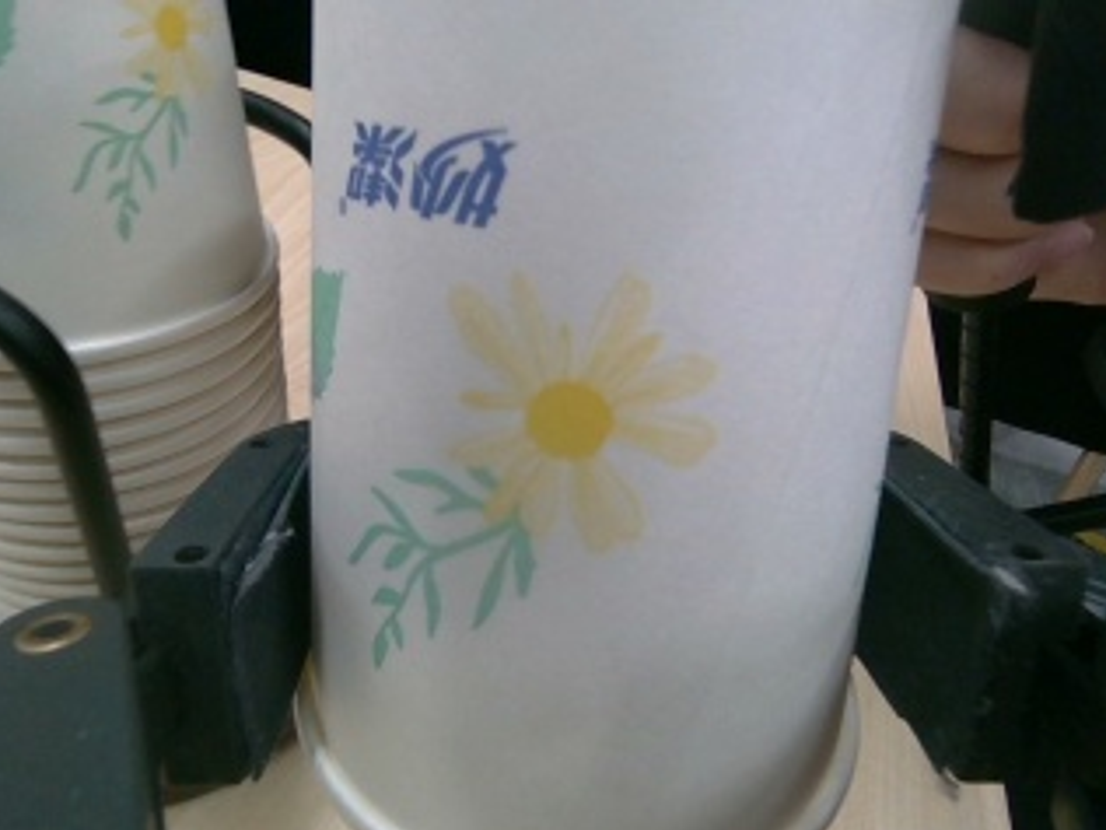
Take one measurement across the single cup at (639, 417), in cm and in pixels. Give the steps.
True span ≈ 4.4 cm
Edge pixels: (317, 410), (887, 424)
Span in the image = √((887 − 317)² + (424 − 410)²) = 570 px
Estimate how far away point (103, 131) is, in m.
0.100
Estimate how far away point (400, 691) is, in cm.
6.0
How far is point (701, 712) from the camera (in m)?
0.056
